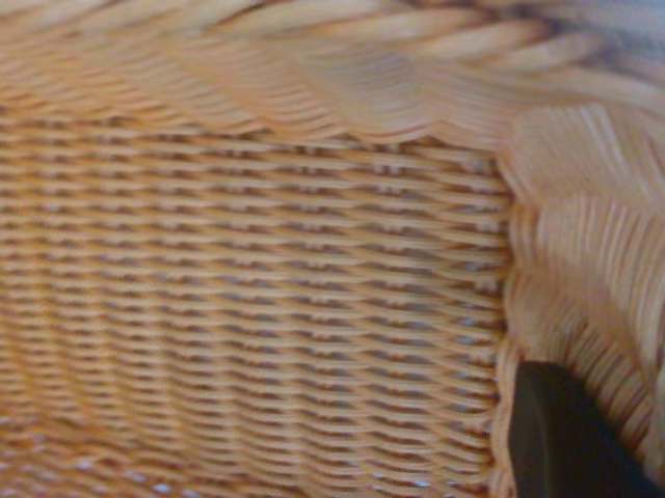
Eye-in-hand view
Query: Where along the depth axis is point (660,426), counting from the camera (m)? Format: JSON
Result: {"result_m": 0.11}
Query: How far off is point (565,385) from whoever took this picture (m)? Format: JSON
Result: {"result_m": 0.11}
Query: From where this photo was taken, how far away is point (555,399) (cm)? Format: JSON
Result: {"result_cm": 11}
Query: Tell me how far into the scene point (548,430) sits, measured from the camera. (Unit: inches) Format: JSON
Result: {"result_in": 4}
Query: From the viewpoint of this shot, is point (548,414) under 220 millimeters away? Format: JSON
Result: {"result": true}
